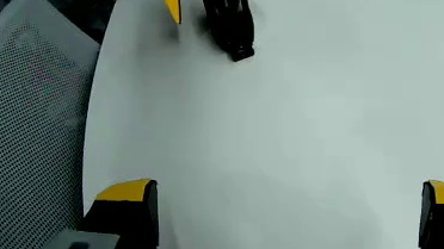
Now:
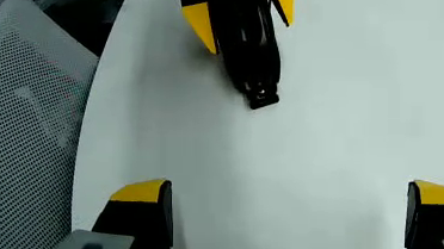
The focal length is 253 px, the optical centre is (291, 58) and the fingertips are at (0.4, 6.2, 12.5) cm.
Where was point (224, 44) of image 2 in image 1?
[212, 12]
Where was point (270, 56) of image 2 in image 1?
[246, 21]
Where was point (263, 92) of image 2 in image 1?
[241, 47]
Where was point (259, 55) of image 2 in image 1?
[237, 20]
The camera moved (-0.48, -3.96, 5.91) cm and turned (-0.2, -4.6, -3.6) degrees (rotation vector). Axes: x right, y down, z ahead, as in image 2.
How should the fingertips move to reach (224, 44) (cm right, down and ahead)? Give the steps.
In image 1: (212, 12)
Lens distortion: too large to triangulate
Estimated depth ≈ 19.1 cm
Right of the camera = (x - centre x) · depth / focal length = (224 - 291) · 19.1 / 253 = -5.1 cm
Down from the camera = (y - centre y) · depth / focal length = (44 - 58) · 19.1 / 253 = -1.1 cm
From the fingertips = (right, down, depth) - fingertips = (-5.1, -1.1, 19.1) - (0.4, 6.2, 12.5) = (-5.5, -7.3, 6.6) cm
Between the fingers? no
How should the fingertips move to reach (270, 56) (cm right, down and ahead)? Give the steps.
In image 1: (246, 21)
Lens distortion: small
Without the rotation = (246, 21) rotated by (0.2, 4.6, 3.6) degrees = (269, 18)
Disparity in y = 18 - 56 = -38 px
Pixels from centre = 18 - 58 = -40 px
Depth = (focal length · move down - pixels from centre · move ahead) / disparity = (253 · (-3.96) - (-40) · 5.91) / (-38) = (-1001.88 - (-236.4)) / (-38) = -765.48 / (-38) = 20.1 cm
Right of the camera = (x - centre x) · depth / focal length = (270 - 291) · 20.1 / 253 = -1.7 cm
Down from the camera = (y - centre y) · depth / focal length = (56 - 58) · 20.1 / 253 = -0.2 cm
From the fingertips = (right, down, depth) - fingertips = (-1.7, -0.2, 20.1) - (0.4, 6.2, 12.5) = (-2.1, -6.4, 7.6) cm
Between the fingers? no
